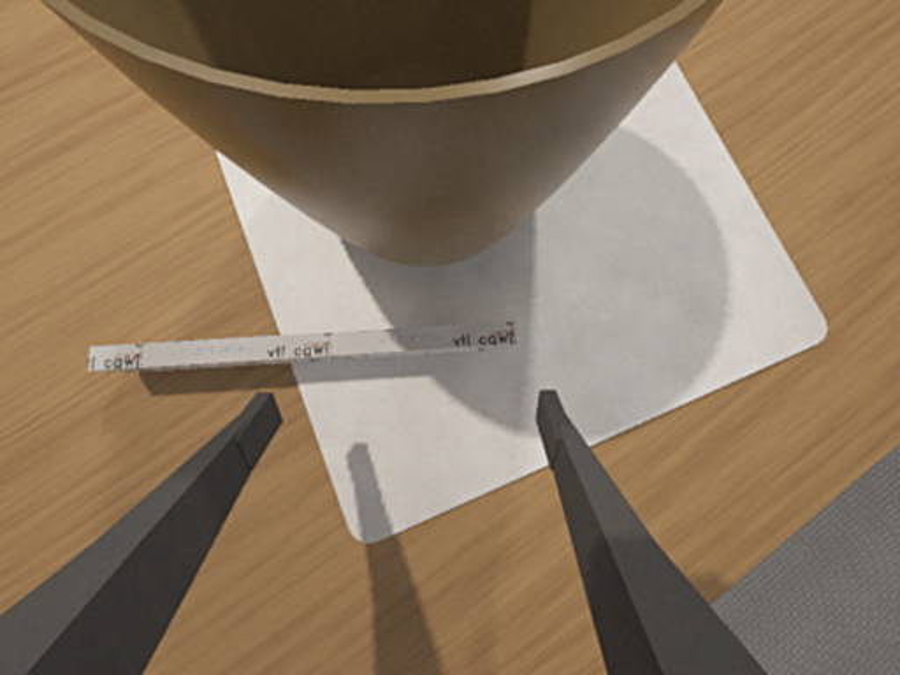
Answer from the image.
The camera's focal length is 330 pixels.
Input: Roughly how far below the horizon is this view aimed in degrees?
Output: 82
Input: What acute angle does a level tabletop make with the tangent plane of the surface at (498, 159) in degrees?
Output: 85
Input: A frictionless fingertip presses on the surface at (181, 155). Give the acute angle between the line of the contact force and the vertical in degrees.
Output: 0
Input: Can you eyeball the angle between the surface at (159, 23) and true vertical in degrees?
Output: 8
